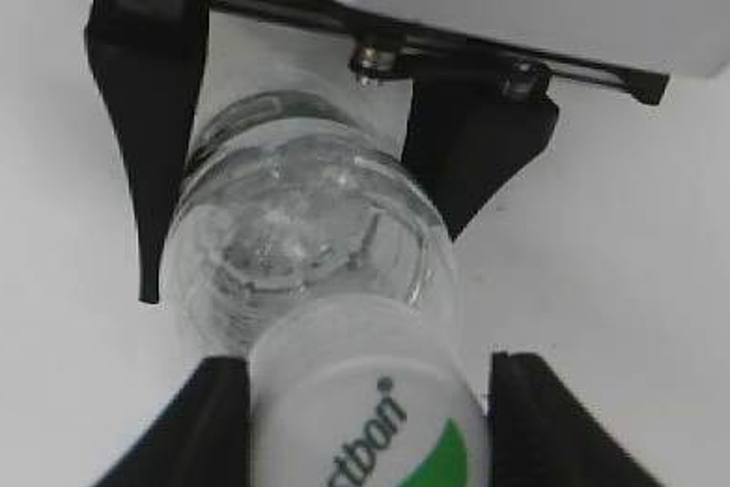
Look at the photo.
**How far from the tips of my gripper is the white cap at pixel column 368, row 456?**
Estimated at 10 mm.

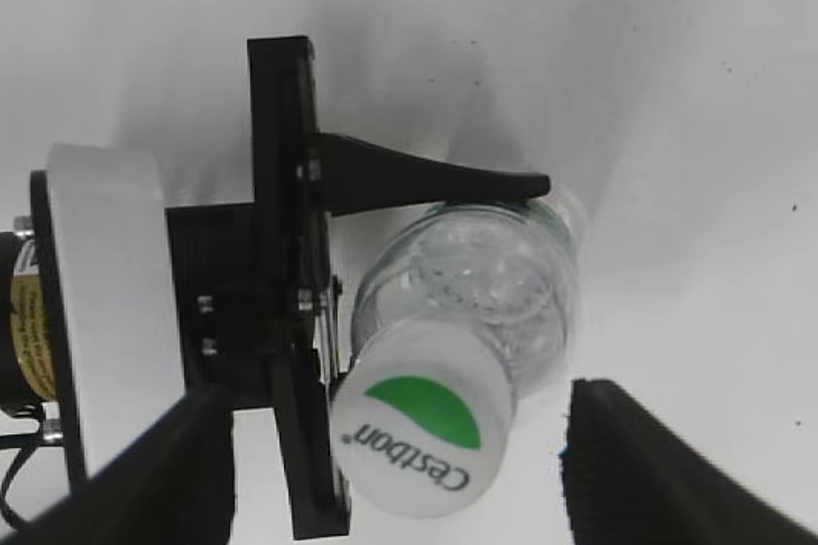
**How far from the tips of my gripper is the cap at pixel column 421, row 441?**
Estimated at 10 mm.

